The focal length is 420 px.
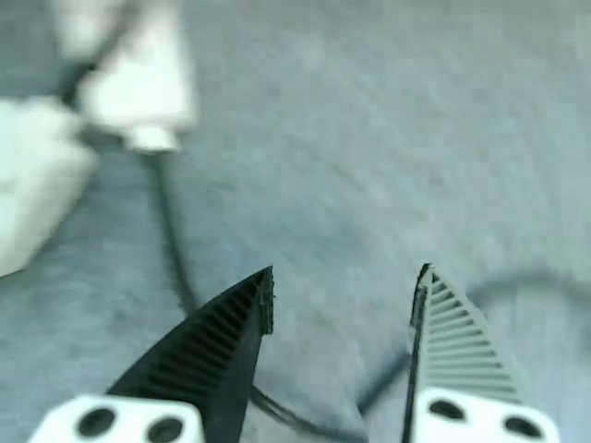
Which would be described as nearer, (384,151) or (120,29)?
(120,29)

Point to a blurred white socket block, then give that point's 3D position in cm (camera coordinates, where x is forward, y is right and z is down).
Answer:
(139, 83), at (12.6, -4.7, -4.2)

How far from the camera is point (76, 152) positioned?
119 mm

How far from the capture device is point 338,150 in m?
0.149

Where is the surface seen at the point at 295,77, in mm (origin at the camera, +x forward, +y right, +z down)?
(149, 0, -51)

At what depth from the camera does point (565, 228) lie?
0.155 m

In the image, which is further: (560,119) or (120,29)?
(560,119)

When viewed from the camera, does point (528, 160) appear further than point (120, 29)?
Yes

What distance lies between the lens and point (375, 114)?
15.1cm

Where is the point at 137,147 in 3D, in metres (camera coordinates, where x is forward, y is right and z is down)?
(0.130, -0.049, -0.023)

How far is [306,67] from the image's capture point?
0.490ft

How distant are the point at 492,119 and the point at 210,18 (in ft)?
0.355

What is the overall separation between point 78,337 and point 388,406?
106 mm

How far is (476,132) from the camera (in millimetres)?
154

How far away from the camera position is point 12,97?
13.9cm

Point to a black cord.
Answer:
(171,240)

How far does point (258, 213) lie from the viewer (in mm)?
145

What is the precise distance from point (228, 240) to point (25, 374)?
3.03 inches

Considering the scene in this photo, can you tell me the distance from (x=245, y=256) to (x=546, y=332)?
0.112 m
